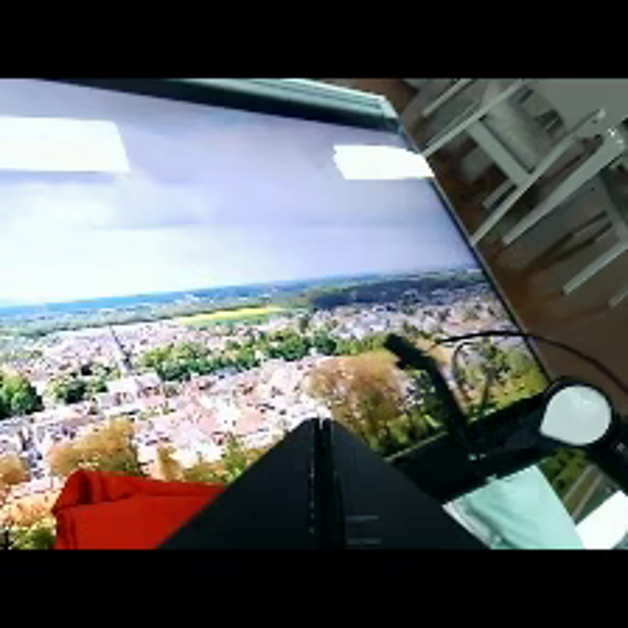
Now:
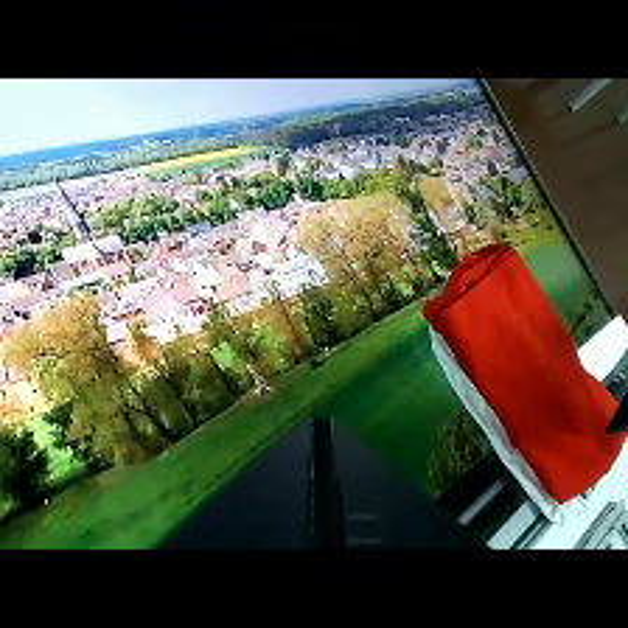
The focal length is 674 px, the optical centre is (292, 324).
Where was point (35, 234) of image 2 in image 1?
[86, 368]
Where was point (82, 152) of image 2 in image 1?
[134, 303]
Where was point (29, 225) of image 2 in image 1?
[82, 360]
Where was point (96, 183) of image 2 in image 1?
[142, 329]
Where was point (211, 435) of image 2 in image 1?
hidden
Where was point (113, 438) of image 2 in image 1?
hidden
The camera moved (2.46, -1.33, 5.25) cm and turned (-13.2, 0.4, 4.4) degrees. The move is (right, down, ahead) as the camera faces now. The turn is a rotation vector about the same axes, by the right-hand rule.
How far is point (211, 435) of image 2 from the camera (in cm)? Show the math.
Match in image 1: hidden, so can't triangulate
Depth by eye ≈ 62.6 cm
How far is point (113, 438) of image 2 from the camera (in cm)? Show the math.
Match in image 1: hidden, so can't triangulate
Depth by eye ≈ 57.7 cm
